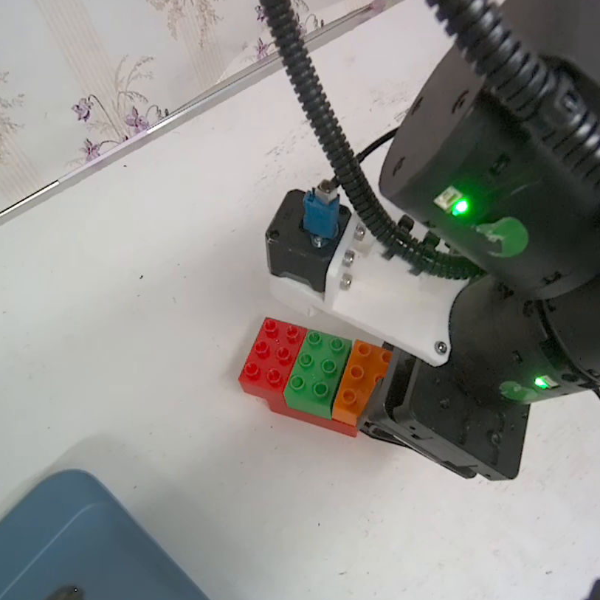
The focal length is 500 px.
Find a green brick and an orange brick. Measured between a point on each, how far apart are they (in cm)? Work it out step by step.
Green brick: pixel (318, 370), depth: about 32.5 cm
Orange brick: pixel (367, 364), depth: about 32.2 cm
Offset in the image plane: about 3.2 cm
Depth offset = 32.5 - 32.2 = 0.3 cm
Distance = sqrt(offset in the image plane^2 + depth offset^2) = sqrt(3.2^2 + 0.3^2) = 3.2 cm
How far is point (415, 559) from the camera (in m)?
0.298
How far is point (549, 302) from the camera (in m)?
0.169
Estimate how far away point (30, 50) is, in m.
0.450
